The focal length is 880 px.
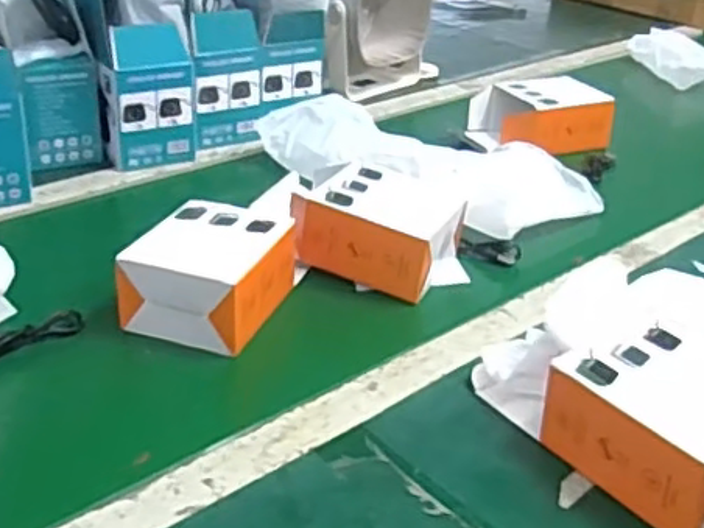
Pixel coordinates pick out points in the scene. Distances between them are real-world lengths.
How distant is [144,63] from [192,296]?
1.223ft

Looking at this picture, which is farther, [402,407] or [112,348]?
[112,348]

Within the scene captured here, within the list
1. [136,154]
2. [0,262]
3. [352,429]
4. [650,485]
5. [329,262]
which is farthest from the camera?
[136,154]

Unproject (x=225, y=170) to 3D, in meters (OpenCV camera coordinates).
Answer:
(-0.156, -0.115, 1.075)

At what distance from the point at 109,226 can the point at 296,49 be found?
30.1cm

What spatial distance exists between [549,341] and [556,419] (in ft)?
0.162

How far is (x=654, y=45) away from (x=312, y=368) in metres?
0.953

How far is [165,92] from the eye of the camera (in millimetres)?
920

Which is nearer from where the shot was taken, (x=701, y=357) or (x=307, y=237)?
(x=701, y=357)

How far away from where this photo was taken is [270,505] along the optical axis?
520mm

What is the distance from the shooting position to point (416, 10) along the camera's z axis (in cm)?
124.7

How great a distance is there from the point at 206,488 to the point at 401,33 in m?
0.884

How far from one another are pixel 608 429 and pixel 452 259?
0.280m

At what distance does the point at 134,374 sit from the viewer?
68.0 cm

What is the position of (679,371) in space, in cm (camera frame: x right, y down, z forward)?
(20.1, 6.5, 54.5)

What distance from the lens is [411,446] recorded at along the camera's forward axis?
22.44 inches

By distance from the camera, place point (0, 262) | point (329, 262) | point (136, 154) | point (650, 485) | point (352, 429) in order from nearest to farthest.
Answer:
1. point (650, 485)
2. point (352, 429)
3. point (0, 262)
4. point (329, 262)
5. point (136, 154)

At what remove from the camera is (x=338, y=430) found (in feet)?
1.909

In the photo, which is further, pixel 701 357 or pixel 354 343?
pixel 354 343

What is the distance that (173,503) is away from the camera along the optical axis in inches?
20.46

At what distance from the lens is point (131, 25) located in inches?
35.35

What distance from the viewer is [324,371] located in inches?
27.88

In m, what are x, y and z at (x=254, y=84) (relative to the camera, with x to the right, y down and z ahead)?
(-0.114, -0.210, 1.018)
